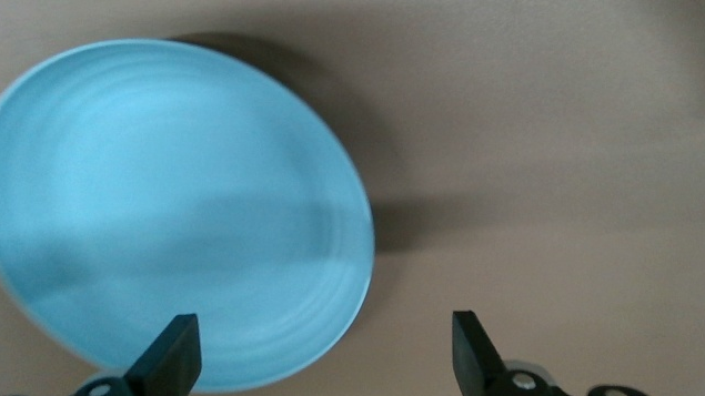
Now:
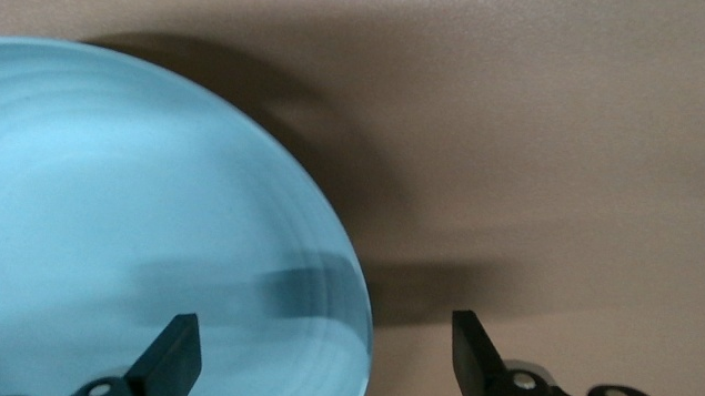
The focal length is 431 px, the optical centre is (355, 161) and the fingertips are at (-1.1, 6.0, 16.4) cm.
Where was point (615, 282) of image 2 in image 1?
[557, 209]
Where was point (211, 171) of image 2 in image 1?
[257, 130]
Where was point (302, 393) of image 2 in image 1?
[320, 299]
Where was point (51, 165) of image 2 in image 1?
[139, 128]
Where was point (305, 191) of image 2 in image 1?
[329, 146]
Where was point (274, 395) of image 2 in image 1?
[301, 299]
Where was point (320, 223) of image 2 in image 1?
[337, 169]
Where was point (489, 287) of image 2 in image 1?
[458, 215]
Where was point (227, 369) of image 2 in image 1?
[266, 280]
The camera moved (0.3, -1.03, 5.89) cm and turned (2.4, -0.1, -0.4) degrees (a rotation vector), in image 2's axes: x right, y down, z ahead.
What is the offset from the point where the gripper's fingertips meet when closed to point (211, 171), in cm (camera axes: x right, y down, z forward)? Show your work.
In image 1: (257, 130)
Lens distortion: small
Corrected for the turn = (257, 130) rotated by (-2.4, 0.1, 0.4) degrees = (258, 147)
Parallax in x = 258 - 211 = 47 px
Pixels from centre = 258 - 355 = -97 px
Depth = (focal length * move right - pixels from centre * move ahead) / parallax = (431 * 0.3 - (-97) * 5.89) / 47 = (129.3 - (-571.33)) / 47 = 700.63 / 47 = 14.9 cm
Right of the camera = (x - centre x) * depth / focal length = (211 - 355) * 14.9 / 431 = -5.0 cm
Down from the camera = (y - centre y) * depth / focal length = (171 - 161) * 14.9 / 431 = 0.3 cm
From the fingertips = (right, down, depth) - fingertips = (-5.0, 0.3, 14.9) - (-1.1, 6.0, 16.4) = (-3.9, -5.7, -1.5) cm
Would the fingertips close on that exact spot? no
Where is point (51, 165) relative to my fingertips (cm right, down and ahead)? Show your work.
In image 1: (139, 128)
Lens distortion: small
Corrected for the turn = (139, 128) rotated by (-2.4, 0.1, 0.4) degrees = (141, 145)
Parallax in x = 141 - 51 = 90 px
Pixels from centre = 141 - 355 = -214 px
Depth = (focal length * move right - pixels from centre * move ahead) / parallax = (431 * 0.3 - (-214) * 5.89) / 90 = (129.3 - (-1260.46)) / 90 = 1389.76 / 90 = 15.4 cm
Right of the camera = (x - centre x) * depth / focal length = (51 - 355) * 15.4 / 431 = -10.9 cm
Down from the camera = (y - centre y) * depth / focal length = (165 - 161) * 15.4 / 431 = 0.1 cm
From the fingertips = (right, down, depth) - fingertips = (-10.9, 0.1, 15.4) - (-1.1, 6.0, 16.4) = (-9.8, -5.9, -1.0) cm
Would the fingertips close on that exact spot? no
